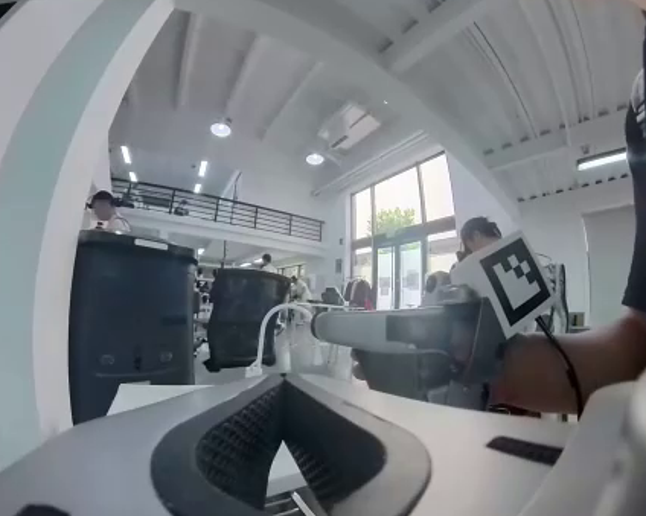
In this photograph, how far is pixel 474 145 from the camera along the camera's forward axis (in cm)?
217.7

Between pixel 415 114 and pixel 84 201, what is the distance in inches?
88.48

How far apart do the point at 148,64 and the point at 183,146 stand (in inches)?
89.75

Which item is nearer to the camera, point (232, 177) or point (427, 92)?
point (427, 92)

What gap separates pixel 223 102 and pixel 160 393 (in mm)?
6449

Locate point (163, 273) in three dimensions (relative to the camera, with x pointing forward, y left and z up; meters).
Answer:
(0.785, 0.635, -0.065)

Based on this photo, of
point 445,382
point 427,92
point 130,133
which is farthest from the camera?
point 130,133

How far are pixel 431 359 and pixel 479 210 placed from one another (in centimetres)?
483.0

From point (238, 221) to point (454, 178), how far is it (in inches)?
207.30

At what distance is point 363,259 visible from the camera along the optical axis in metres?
6.33

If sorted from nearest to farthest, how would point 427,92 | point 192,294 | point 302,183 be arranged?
1. point 192,294
2. point 427,92
3. point 302,183

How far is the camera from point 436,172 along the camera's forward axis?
16.273 feet

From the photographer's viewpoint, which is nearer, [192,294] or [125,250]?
[125,250]

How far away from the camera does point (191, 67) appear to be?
12.115 feet

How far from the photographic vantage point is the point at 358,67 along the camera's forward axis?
4.361ft

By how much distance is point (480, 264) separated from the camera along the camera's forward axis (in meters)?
0.15

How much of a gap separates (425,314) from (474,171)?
3.04 metres

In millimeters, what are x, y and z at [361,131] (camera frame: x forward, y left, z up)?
(5299, -1033, 3086)

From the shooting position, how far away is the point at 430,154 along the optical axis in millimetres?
5013

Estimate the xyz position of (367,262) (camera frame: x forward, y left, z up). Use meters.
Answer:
(6.197, -1.202, -0.122)

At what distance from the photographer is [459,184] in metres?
4.29

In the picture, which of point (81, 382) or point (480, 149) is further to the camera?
point (480, 149)

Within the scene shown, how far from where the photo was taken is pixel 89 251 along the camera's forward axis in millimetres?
561
